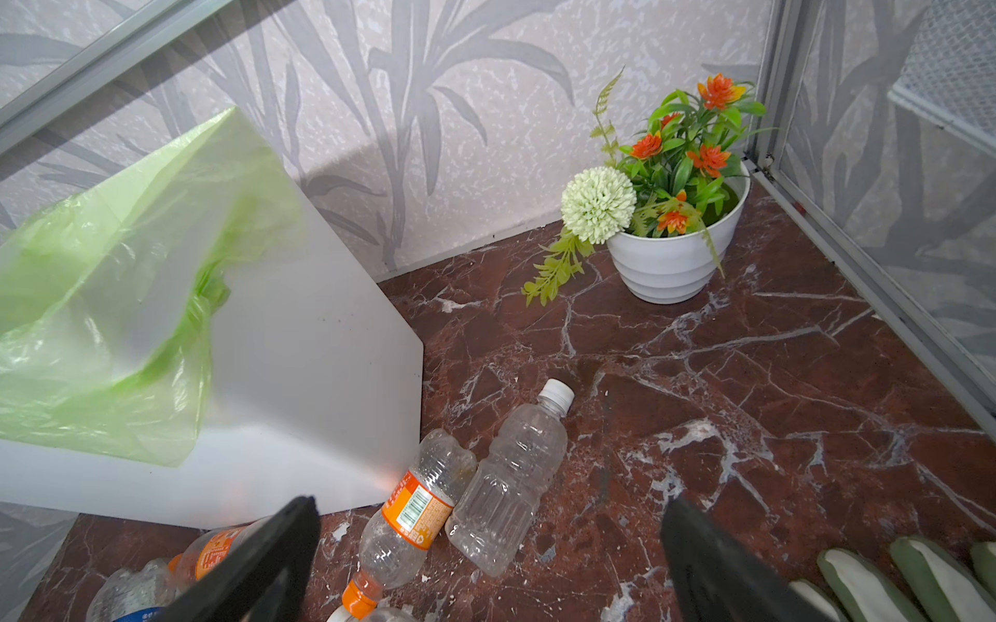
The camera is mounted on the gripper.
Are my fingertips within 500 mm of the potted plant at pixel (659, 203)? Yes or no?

Yes.

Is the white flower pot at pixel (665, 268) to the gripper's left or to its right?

Right.

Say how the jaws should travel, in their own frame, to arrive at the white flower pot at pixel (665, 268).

Right 176 mm, down 27 mm and forward 253 mm.

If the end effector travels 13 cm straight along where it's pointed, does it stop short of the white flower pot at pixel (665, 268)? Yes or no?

Yes.

